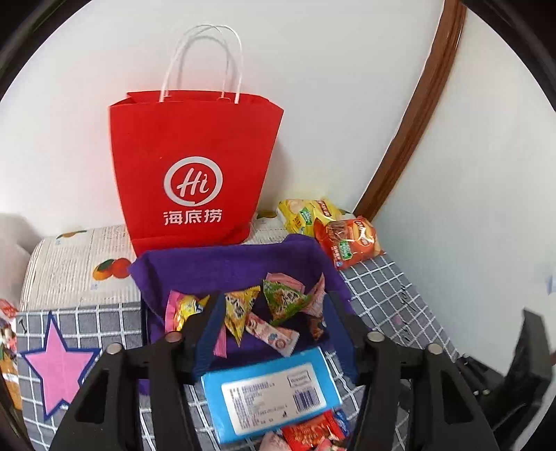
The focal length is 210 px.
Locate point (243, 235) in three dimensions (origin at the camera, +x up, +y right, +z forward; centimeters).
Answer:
(1.1, -5.9, 41.4)

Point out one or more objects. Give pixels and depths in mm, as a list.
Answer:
- purple cloth-lined tray (226, 264): 371 mm
- red paper bag (195, 173): 268 mm
- blue box (271, 396): 196 mm

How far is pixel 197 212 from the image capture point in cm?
32.1

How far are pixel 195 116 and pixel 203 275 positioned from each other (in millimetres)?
251

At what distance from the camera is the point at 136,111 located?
17.0 cm

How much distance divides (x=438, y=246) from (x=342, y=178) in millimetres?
365

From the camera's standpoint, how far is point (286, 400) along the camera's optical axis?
195 mm

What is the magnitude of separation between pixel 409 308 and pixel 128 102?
68.0 centimetres

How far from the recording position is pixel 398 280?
1.582 feet

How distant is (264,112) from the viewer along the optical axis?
243 mm

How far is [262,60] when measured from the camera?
266mm

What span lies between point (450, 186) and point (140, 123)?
70.6 centimetres

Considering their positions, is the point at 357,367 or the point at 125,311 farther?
the point at 125,311

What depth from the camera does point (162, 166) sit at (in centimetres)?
23.8

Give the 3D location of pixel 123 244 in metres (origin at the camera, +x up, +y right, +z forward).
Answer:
(-0.006, -0.300, 0.348)

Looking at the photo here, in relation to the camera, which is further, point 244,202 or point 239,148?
point 244,202

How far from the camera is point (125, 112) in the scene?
0.535ft

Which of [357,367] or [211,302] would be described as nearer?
[357,367]
